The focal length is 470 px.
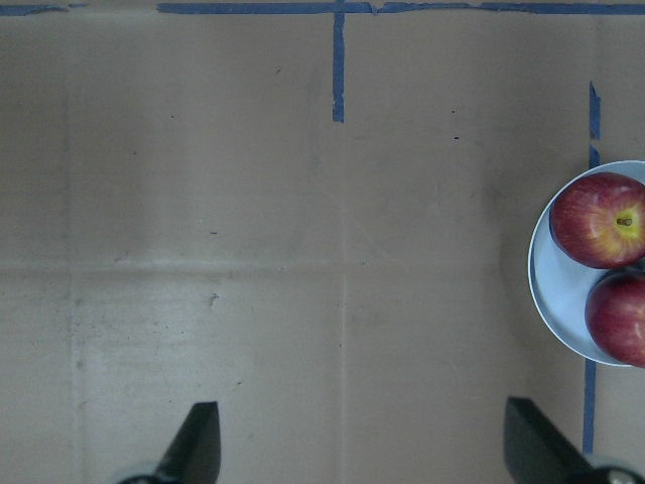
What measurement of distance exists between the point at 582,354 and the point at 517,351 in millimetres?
53

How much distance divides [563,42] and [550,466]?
1.372 feet

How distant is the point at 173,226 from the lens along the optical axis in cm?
42.4

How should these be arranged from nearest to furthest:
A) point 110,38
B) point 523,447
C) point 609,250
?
1. point 523,447
2. point 609,250
3. point 110,38

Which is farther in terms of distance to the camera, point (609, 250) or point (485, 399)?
point (485, 399)

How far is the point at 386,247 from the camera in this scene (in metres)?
0.427

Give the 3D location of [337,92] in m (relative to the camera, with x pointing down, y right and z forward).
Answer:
(-0.133, 0.008, 0.422)

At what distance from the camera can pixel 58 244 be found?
424 millimetres

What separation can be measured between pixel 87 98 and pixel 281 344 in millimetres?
285

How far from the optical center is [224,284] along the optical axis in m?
0.426

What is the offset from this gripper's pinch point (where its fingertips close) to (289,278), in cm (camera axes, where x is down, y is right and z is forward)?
(-2.3, -4.6, 26.7)

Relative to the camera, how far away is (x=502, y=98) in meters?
0.423

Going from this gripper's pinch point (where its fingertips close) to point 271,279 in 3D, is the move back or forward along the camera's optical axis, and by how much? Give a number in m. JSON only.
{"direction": "forward", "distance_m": 0.267}

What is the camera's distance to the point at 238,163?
42.3 centimetres

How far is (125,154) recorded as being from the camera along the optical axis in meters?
0.422

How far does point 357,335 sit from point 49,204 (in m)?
0.305

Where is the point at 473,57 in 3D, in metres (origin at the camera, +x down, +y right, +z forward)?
(-0.164, 0.131, 0.422)

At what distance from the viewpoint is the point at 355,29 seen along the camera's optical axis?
0.420 m

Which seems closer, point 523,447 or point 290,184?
point 523,447

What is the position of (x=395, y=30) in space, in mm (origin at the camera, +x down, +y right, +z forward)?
(-188, 60, 421)

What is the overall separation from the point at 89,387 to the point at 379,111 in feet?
1.208

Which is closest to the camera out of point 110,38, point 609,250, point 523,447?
point 523,447

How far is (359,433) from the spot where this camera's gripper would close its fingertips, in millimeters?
298

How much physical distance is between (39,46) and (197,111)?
15.3cm

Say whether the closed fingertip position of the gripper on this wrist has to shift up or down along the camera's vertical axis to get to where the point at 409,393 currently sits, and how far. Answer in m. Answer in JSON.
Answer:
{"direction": "down", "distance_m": 0.083}

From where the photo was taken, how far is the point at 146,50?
419mm
